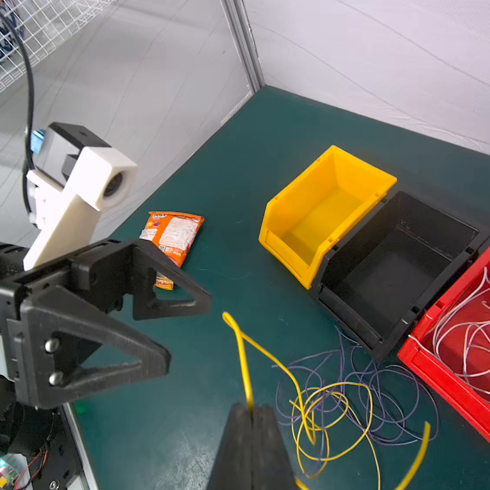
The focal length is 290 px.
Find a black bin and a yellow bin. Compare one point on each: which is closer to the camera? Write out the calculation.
Black bin: at (403, 255), depth ~ 42.6 cm
Yellow bin: at (322, 204), depth ~ 50.1 cm
Compare the depths: 42.6 < 50.1
Closer: black bin
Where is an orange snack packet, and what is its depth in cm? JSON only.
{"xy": [170, 230], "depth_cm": 58.0}
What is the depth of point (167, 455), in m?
0.40
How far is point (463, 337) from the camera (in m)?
0.35
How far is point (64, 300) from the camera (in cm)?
16.5
